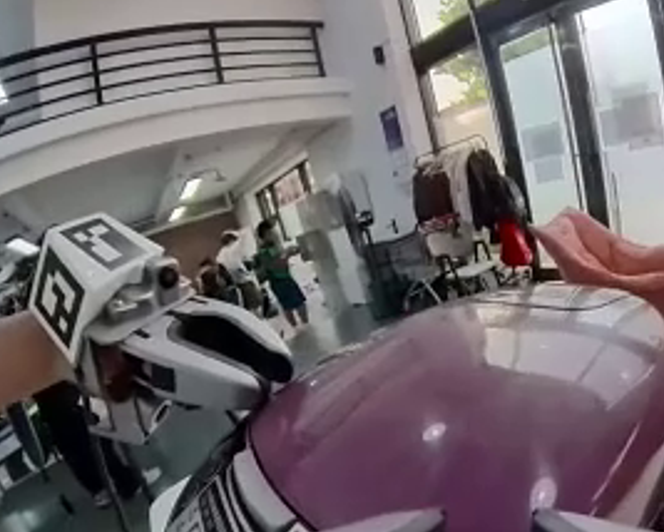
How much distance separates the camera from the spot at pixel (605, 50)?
2.224 metres

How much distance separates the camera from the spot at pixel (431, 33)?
3.676 metres

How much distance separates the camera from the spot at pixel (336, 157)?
5.203 metres

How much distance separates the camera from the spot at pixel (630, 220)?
2.373 metres

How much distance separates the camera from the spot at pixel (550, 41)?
2.595 metres

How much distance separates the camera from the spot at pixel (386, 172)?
4.460 metres

